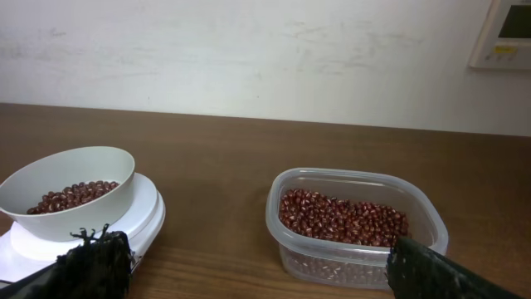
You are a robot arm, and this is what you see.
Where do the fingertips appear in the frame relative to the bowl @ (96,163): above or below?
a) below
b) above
a
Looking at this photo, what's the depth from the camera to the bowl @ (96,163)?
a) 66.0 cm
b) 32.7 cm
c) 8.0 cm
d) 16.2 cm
b
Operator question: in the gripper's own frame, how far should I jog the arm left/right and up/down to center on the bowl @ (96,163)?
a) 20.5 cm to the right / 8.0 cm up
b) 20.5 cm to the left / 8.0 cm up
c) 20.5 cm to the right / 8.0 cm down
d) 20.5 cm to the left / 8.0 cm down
d
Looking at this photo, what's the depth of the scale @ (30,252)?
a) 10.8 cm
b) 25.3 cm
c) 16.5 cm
b
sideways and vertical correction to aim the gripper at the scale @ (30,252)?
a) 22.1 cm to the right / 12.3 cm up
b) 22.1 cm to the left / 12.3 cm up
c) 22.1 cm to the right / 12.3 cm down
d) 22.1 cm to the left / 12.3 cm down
d
